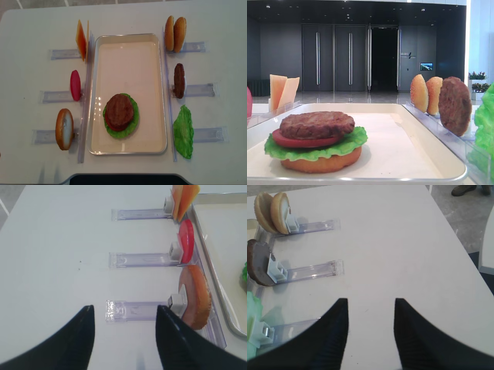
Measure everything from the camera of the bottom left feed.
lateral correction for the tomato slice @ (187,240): right
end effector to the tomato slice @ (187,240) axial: 9.0 in
